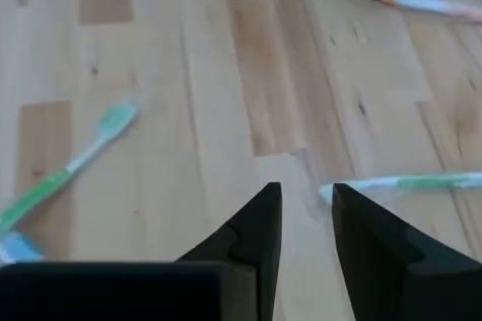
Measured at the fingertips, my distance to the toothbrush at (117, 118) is 20.7 centimetres.
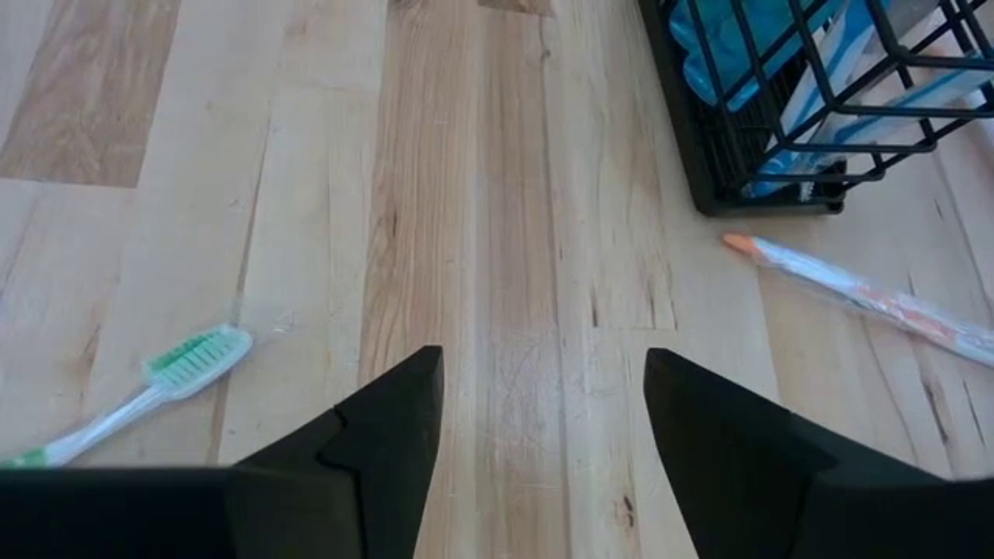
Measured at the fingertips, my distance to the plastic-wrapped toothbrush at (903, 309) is 22.5 centimetres.
